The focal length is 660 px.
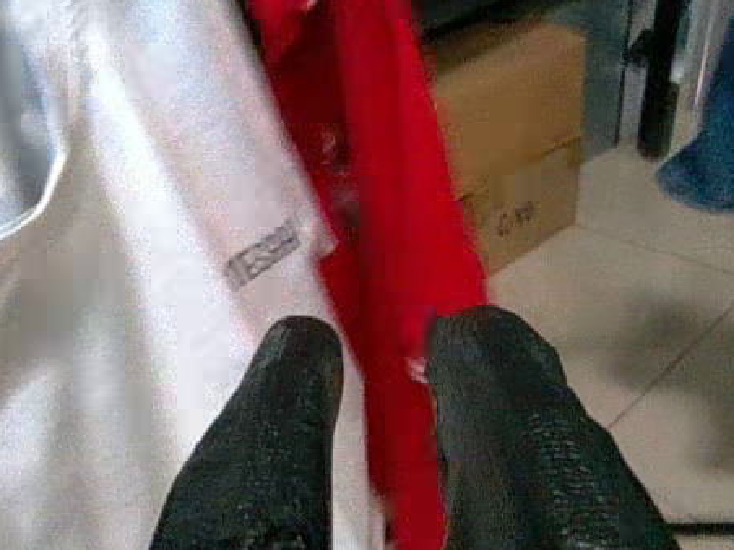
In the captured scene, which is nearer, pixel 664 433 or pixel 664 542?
pixel 664 542

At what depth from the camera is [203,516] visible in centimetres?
6.1

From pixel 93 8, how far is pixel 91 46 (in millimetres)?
13

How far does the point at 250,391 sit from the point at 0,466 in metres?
0.177

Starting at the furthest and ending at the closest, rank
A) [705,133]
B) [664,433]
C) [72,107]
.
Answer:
[664,433] > [705,133] > [72,107]

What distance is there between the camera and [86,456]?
0.230m

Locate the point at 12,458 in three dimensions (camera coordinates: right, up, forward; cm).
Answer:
(-11.7, -6.1, 21.0)

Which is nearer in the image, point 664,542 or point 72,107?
point 664,542

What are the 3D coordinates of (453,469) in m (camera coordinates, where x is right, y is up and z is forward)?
(0.011, -0.025, 0.085)

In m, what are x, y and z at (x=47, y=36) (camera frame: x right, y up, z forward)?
(-0.109, 0.082, 0.218)

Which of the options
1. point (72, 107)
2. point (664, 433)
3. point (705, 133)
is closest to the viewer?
point (72, 107)

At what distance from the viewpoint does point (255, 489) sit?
0.201 feet

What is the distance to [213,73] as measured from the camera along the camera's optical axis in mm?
255

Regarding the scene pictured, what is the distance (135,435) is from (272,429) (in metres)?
0.195

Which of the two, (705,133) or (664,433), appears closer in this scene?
(705,133)

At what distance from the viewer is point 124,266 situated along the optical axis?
241mm

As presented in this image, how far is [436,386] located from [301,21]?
311 millimetres

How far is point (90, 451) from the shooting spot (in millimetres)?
231

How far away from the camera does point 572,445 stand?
6.6cm

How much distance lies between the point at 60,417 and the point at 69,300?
0.041 m

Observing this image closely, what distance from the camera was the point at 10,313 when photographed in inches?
8.21

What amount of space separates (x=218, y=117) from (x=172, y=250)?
0.058 metres

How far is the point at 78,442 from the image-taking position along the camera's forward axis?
0.228 meters
